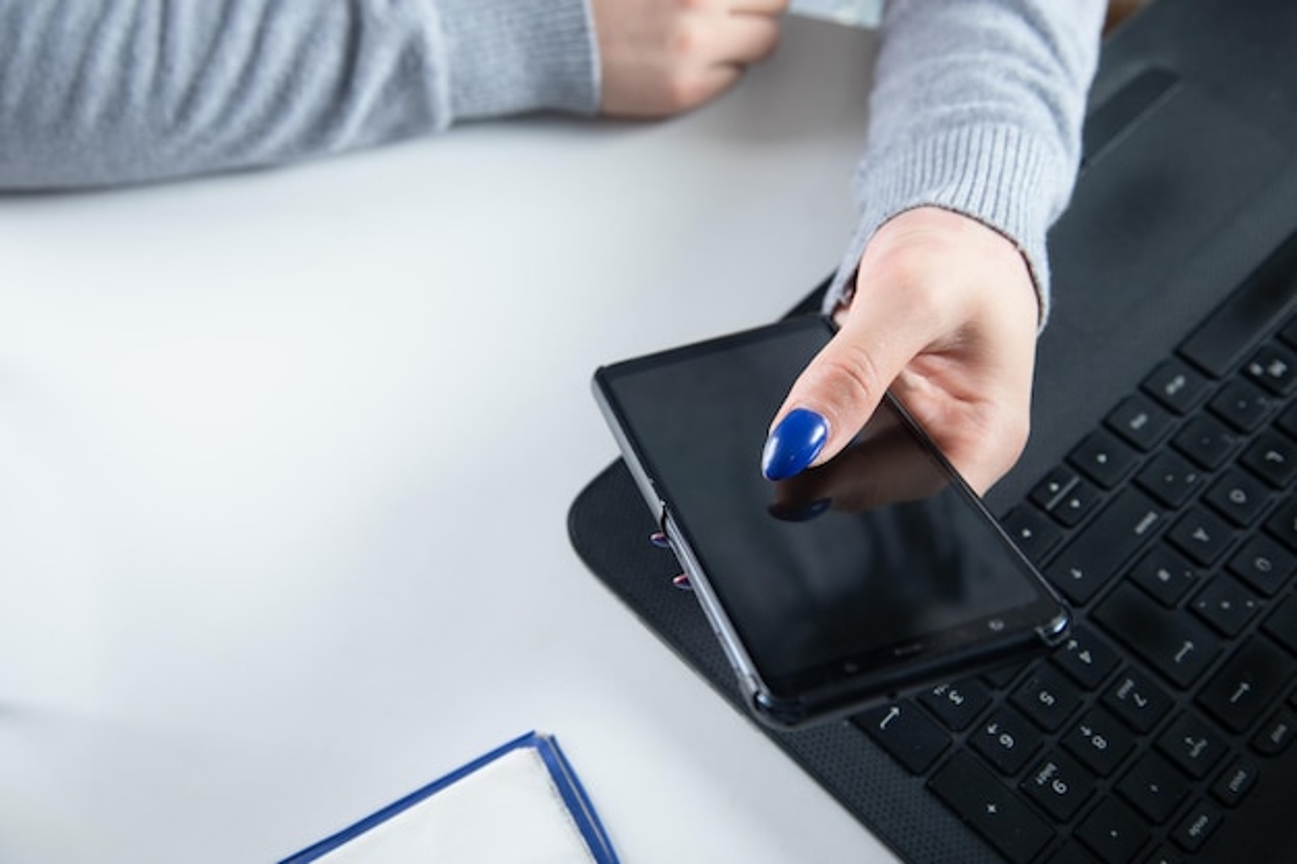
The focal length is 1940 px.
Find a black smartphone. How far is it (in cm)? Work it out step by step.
Pixel: (819, 535)
Edges: (608, 365), (981, 668)
Apparent span = √((981 − 608)² + (668 − 365)²) = 481 px
Physical span ≈ 13.1 cm
Depth = focal length × physical span ÷ apparent span = 1940 × 13.1 ÷ 481 = 52.8 cm
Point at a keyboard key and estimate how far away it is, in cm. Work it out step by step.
Pixel: (1159, 635)
Edges: (1103, 601), (1206, 666)
Apparent span = √((1206 − 1103)² + (666 − 601)²) = 122 px
Physical span ≈ 3.4 cm
Depth = focal length × physical span ÷ apparent span = 1940 × 3.4 ÷ 122 = 54.1 cm
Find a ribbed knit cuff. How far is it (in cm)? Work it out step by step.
Pixel: (964, 189)
Edges: (858, 199), (1059, 173)
Apparent span = √((1059 − 858)² + (199 − 173)²) = 203 px
Physical span ≈ 6.6 cm
Depth = focal length × physical span ÷ apparent span = 1940 × 6.6 ÷ 203 = 63.1 cm
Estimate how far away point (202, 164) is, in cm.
67.6
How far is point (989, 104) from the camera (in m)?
0.647
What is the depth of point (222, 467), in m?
0.601
